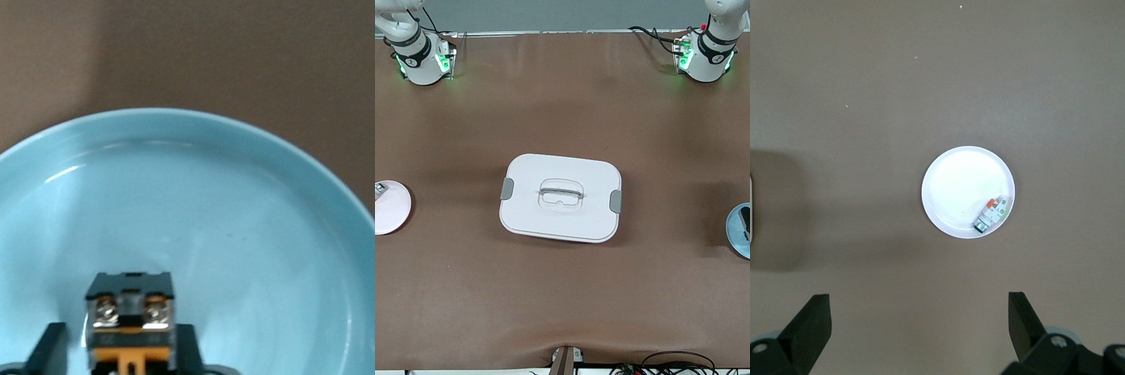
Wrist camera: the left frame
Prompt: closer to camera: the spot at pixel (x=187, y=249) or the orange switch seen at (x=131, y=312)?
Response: orange switch seen at (x=131, y=312)

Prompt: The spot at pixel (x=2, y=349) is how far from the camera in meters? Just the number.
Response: 0.152

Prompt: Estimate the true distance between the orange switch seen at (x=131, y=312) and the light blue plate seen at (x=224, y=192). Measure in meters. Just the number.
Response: 0.053

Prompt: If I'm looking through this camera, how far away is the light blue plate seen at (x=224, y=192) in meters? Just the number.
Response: 0.144

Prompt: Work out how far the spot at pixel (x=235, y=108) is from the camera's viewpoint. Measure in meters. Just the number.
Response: 0.149

